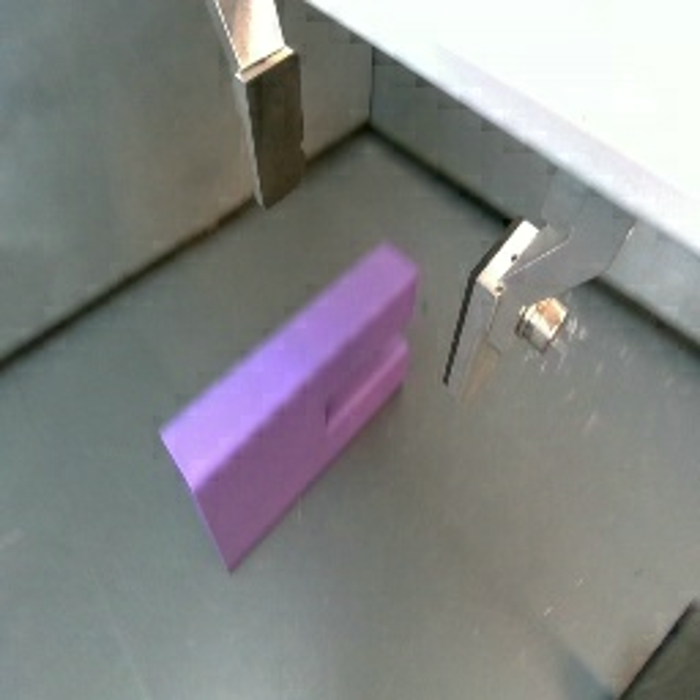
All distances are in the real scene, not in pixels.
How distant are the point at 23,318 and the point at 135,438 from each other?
0.079 meters

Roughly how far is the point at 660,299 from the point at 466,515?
137 millimetres

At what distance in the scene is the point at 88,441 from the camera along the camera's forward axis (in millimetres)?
189

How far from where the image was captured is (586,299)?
0.233 m

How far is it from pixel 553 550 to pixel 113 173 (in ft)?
0.820

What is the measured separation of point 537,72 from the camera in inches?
2.16

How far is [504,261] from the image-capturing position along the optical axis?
0.100 m

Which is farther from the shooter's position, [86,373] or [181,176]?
[181,176]

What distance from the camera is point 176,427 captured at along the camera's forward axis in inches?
5.14

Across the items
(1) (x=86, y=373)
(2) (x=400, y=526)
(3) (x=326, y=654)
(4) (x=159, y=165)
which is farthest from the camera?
(4) (x=159, y=165)

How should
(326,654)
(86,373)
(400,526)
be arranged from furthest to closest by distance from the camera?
(86,373)
(400,526)
(326,654)

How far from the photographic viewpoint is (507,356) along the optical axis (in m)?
0.213

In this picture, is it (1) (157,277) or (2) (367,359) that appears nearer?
(2) (367,359)

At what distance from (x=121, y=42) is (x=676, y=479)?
0.313 metres

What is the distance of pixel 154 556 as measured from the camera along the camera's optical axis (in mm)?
164

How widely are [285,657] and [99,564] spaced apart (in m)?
0.077

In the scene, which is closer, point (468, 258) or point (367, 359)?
point (367, 359)

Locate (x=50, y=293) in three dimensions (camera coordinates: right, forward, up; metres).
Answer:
(-0.147, 0.214, 0.021)

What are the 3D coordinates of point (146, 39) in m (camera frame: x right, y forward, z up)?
(-0.108, 0.234, 0.129)

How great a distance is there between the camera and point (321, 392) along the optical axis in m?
0.151

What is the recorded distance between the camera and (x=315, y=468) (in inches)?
6.90

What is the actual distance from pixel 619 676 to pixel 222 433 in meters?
0.146

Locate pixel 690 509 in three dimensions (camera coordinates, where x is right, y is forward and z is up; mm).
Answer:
(142, 173, -49)
